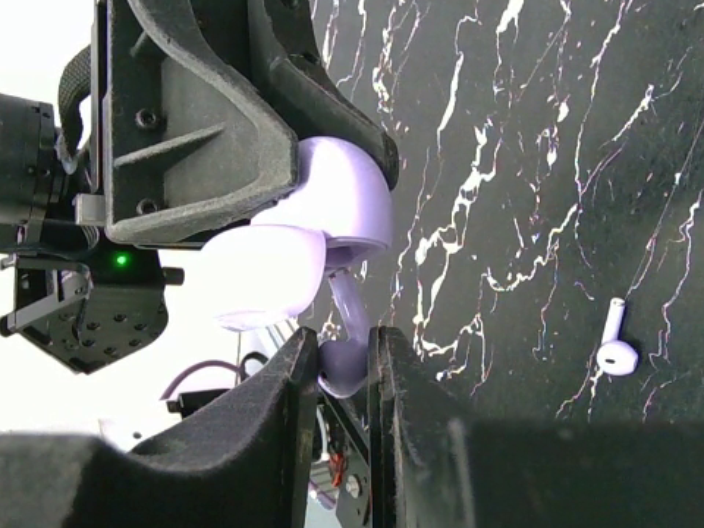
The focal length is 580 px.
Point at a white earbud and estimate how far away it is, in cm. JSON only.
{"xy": [618, 360], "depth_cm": 24.8}
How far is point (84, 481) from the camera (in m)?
0.03
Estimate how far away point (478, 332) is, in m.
0.35
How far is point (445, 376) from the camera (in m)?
0.38
